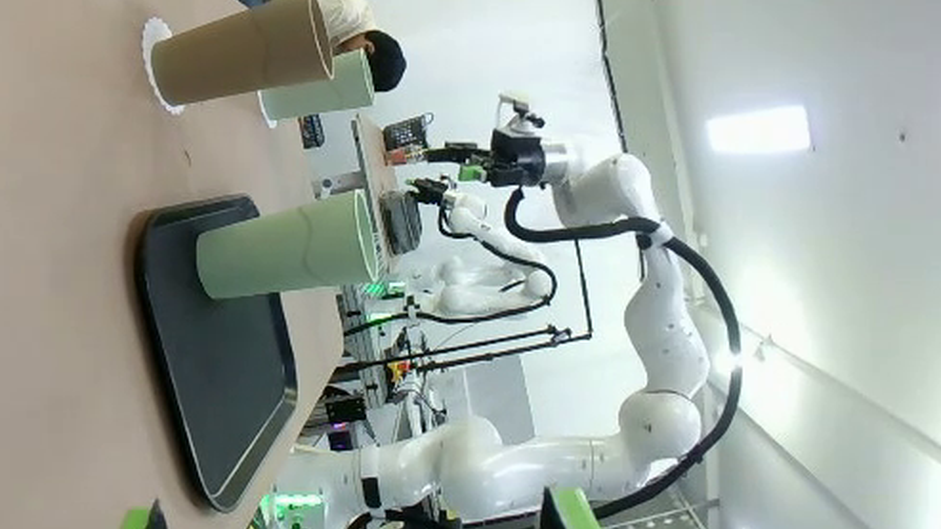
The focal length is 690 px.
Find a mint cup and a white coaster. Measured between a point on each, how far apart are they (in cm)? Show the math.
Mint cup: at (319, 245), depth ≈ 60.0 cm
White coaster: at (157, 31), depth ≈ 62.2 cm
Gap in the image plane ≈ 26.6 cm
Depth gap = 62.2 - 60.0 = 2.2 cm
Straight-line distance = √(gap in the image plane² + depth gap²) = √(26.6² + 2.2²) = 26.7 cm
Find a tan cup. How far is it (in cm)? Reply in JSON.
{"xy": [264, 46], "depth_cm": 57.7}
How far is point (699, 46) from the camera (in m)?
3.411
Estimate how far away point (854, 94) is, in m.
2.100
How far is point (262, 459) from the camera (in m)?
0.675
